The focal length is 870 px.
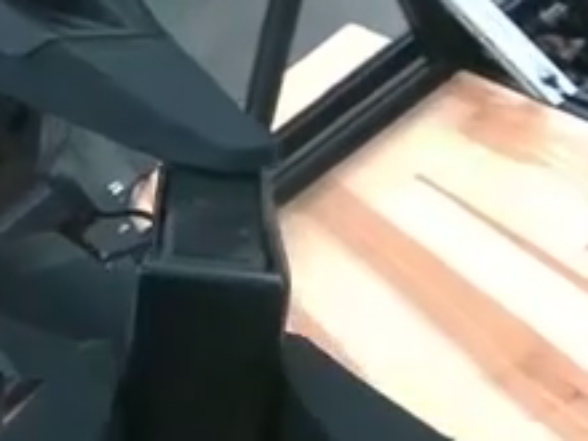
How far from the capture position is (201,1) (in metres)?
3.781

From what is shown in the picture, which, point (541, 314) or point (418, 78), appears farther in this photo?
point (418, 78)

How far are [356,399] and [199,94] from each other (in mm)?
64

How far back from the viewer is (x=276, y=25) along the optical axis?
0.701 metres

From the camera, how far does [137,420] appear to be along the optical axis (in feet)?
0.304

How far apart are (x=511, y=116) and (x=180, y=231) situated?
0.639 metres

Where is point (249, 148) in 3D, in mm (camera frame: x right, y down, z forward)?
(-7, -10, 126)

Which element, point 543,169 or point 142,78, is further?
point 543,169

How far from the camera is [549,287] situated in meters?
0.570

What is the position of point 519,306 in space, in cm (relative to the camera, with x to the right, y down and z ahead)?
(13.4, 5.3, 57.0)

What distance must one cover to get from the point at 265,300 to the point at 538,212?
554mm

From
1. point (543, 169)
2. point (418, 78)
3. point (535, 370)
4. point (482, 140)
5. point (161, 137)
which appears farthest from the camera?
point (418, 78)

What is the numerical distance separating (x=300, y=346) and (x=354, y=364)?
50.0cm

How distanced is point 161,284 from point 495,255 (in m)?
0.540

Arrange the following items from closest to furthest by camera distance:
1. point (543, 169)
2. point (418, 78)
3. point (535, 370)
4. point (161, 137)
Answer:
point (161, 137), point (535, 370), point (543, 169), point (418, 78)

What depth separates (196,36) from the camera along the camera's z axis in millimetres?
3508

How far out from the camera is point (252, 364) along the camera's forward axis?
9.3 cm

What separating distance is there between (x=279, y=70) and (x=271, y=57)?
13 mm

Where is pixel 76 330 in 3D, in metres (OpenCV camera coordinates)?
(-0.038, 0.019, 0.149)

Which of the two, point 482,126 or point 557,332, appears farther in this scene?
point 482,126

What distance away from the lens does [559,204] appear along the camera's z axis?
0.617m

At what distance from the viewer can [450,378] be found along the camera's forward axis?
0.552 m

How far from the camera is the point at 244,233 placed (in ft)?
0.337
